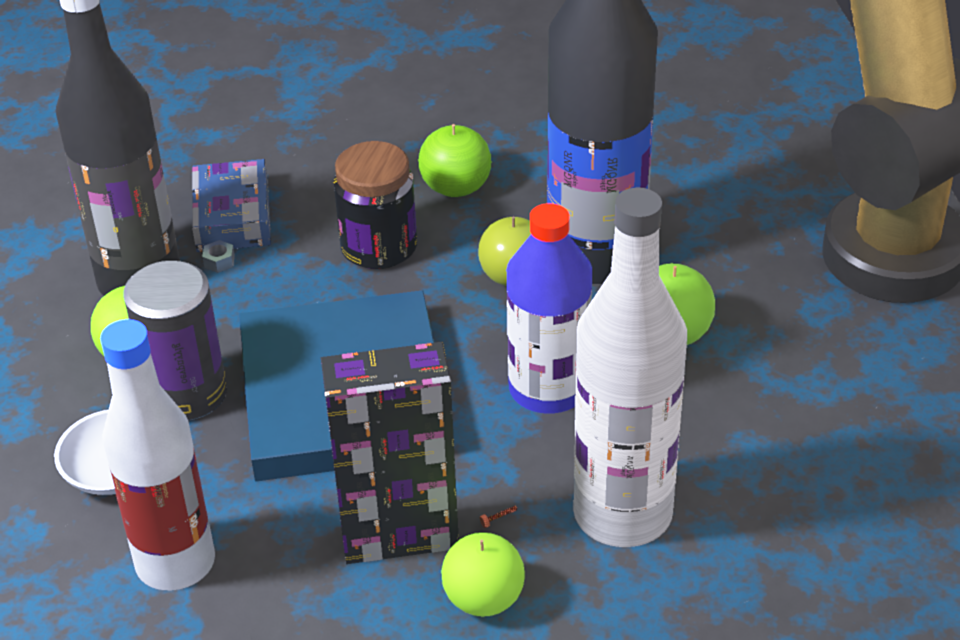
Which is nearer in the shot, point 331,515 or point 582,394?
point 582,394

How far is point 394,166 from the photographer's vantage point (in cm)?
146.2

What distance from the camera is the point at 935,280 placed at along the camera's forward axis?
144.7 cm

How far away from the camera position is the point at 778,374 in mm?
1404

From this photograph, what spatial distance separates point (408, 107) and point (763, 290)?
425 mm

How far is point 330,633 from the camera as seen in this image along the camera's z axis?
4.010 ft

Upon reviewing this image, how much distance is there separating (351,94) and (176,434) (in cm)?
62.8

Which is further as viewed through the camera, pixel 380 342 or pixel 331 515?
pixel 380 342

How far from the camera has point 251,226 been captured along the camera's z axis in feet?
5.00

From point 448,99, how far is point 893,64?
50.1cm

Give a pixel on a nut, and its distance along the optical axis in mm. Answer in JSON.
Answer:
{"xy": [215, 252], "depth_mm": 1527}

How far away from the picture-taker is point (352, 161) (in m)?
1.47

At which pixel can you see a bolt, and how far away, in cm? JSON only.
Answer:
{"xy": [488, 519], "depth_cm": 128.9}

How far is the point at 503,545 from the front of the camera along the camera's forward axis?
1212 mm

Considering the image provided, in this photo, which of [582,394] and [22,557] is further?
[22,557]

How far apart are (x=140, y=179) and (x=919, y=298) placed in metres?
0.67

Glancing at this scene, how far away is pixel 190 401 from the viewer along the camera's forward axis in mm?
1362

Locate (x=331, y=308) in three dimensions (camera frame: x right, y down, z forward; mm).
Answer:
(-126, -10, 1437)

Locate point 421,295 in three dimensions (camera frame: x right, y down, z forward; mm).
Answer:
(-50, -21, 1447)
